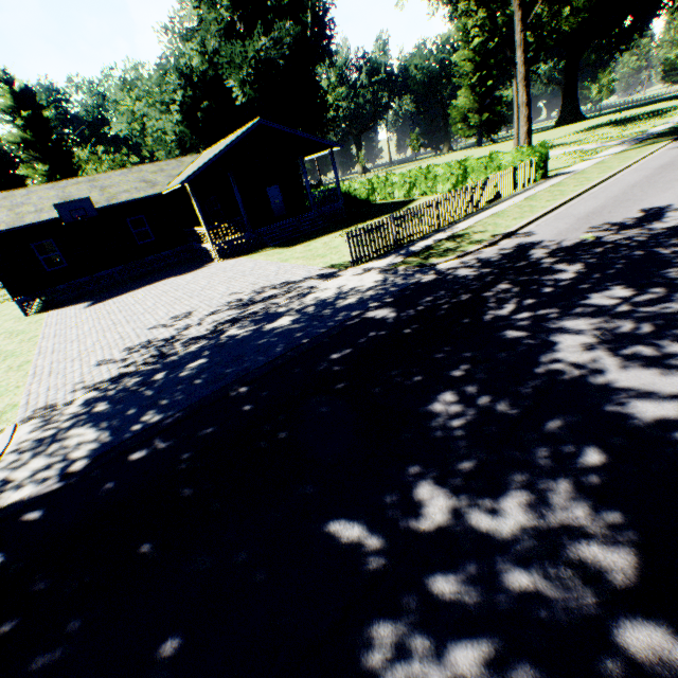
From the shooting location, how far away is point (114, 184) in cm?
2195

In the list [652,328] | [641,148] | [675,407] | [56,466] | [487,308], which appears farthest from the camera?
[641,148]

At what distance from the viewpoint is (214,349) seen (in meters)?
8.63

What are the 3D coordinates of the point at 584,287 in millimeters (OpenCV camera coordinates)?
(5064, -1061, 7000)

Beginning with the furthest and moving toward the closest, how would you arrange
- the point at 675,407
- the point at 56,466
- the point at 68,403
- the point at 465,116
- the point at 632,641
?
the point at 465,116 > the point at 68,403 > the point at 56,466 > the point at 675,407 > the point at 632,641

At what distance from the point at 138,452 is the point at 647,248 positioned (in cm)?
1155

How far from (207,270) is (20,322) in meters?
10.3

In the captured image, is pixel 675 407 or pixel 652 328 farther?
pixel 652 328

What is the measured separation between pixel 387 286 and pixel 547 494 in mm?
7035

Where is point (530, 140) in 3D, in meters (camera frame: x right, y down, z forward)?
(11.55, -11.99, 20.47)

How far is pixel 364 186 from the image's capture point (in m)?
28.5

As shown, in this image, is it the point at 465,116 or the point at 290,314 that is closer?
the point at 290,314

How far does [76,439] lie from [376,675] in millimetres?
6495

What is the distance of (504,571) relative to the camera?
2918 mm

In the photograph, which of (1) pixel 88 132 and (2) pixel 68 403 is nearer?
(2) pixel 68 403

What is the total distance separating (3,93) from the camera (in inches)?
1672

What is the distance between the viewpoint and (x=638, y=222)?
961cm

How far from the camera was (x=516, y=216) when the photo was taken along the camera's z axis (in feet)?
42.7

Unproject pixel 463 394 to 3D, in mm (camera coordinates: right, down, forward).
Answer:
(1836, 820, 5000)

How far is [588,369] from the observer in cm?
486

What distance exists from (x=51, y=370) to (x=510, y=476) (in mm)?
12482

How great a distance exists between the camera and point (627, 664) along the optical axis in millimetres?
2281

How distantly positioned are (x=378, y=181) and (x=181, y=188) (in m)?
14.6
